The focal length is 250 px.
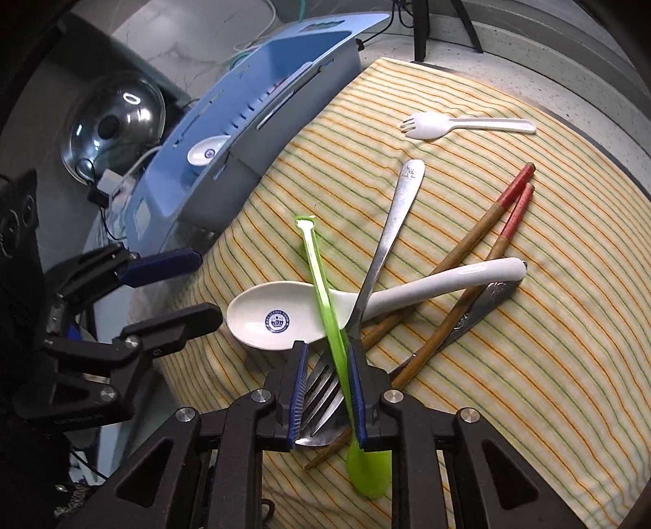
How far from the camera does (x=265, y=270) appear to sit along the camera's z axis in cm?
17.4

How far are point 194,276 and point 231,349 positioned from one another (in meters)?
0.089

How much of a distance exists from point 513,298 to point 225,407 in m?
0.202

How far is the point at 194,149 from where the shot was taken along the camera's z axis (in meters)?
0.261

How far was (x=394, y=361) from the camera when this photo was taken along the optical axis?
0.416ft

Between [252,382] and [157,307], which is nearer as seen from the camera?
[252,382]

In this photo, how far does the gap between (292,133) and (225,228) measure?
11.1 centimetres

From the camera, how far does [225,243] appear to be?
0.192 meters

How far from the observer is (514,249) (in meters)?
0.112

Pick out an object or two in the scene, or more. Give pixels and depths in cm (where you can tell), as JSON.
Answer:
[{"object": "metal fork", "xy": [383, 248], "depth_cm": 14.1}, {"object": "metal lid", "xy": [114, 118]}, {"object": "white ceramic spoon", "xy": [277, 315], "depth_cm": 15.0}, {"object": "green plastic spoon", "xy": [324, 301], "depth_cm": 13.7}]

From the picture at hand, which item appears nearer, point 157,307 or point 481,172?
point 481,172

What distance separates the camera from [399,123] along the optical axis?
160 millimetres

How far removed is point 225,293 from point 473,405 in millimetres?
180

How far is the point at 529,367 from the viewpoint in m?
0.094

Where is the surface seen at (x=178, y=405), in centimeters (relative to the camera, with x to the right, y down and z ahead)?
(-14.0, 11.5, 18.5)

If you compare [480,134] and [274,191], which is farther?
[274,191]

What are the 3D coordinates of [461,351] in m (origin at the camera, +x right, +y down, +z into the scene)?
(0.070, 0.036, 0.114)

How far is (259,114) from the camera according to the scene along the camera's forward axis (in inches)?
6.28
